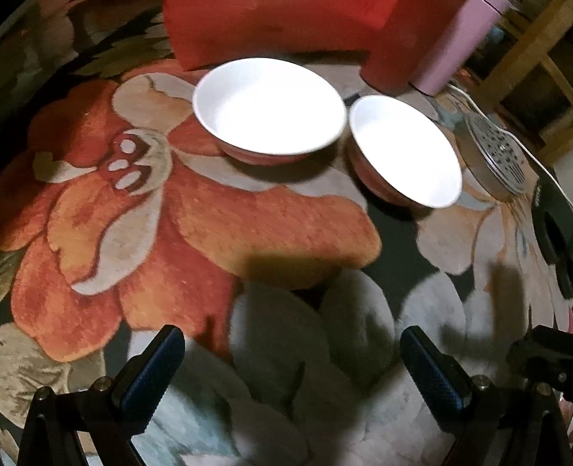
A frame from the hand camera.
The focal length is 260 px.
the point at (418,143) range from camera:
0.210 meters.
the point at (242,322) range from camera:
0.158 meters.
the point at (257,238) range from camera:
0.180 meters.
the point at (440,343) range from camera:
0.178 meters.
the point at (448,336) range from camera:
0.182 meters.
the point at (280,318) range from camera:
0.163 meters.
